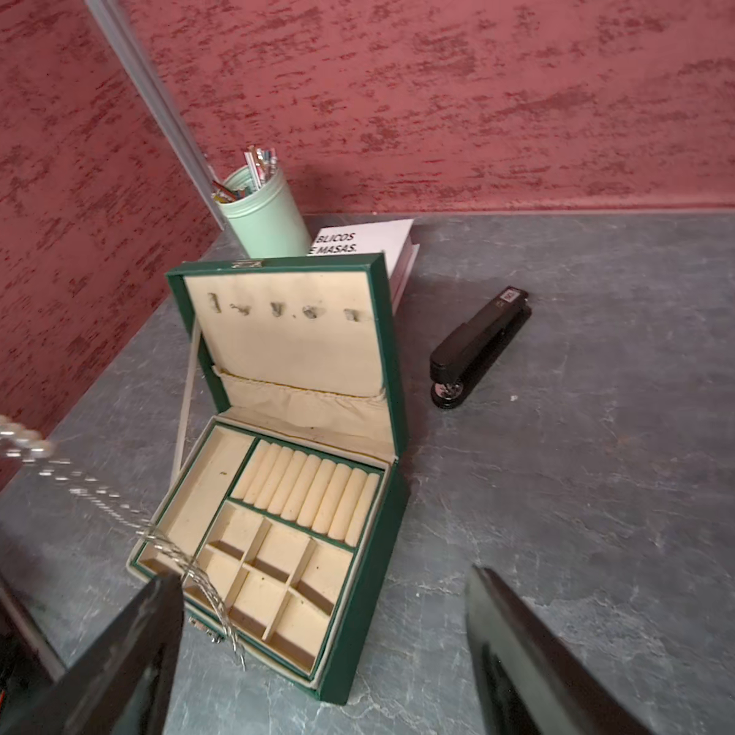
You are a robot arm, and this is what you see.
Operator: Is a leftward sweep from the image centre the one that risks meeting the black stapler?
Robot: no
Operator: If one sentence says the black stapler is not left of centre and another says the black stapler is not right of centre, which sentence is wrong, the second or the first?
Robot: the second
